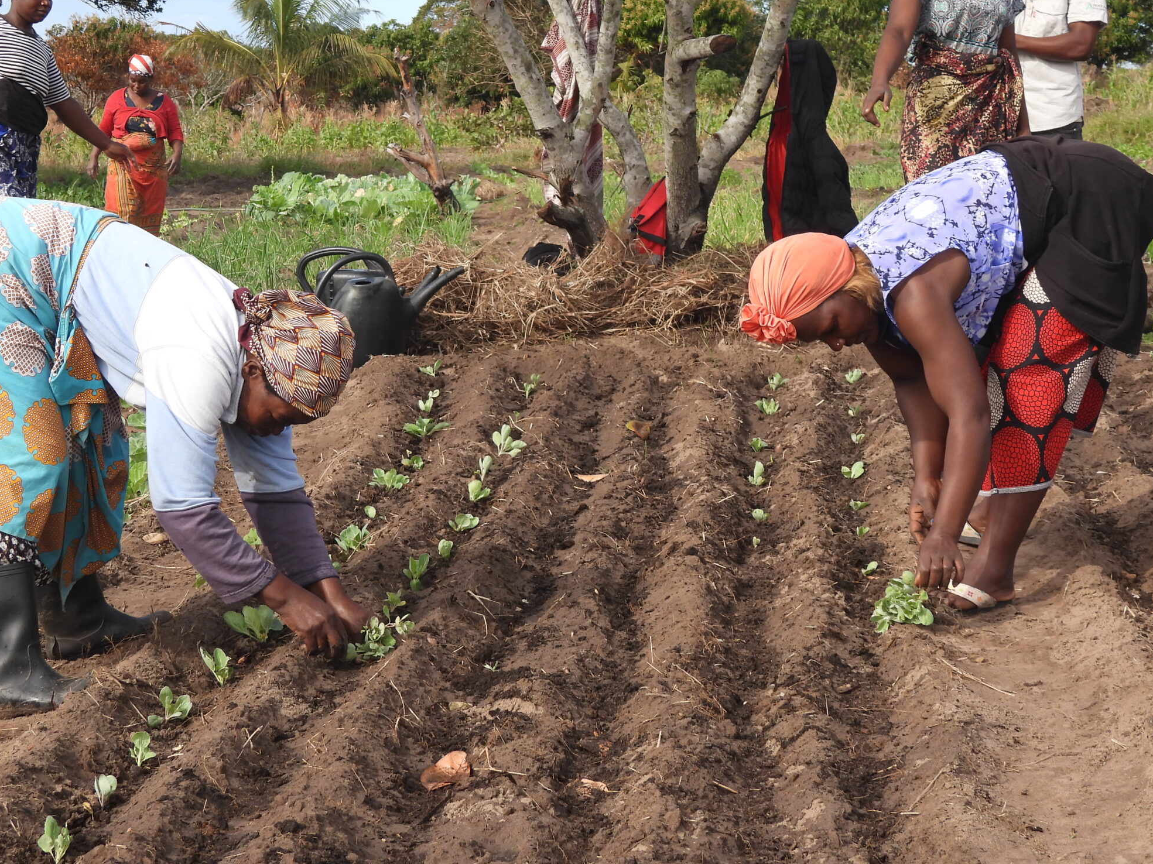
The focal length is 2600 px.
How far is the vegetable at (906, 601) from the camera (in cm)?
510.0
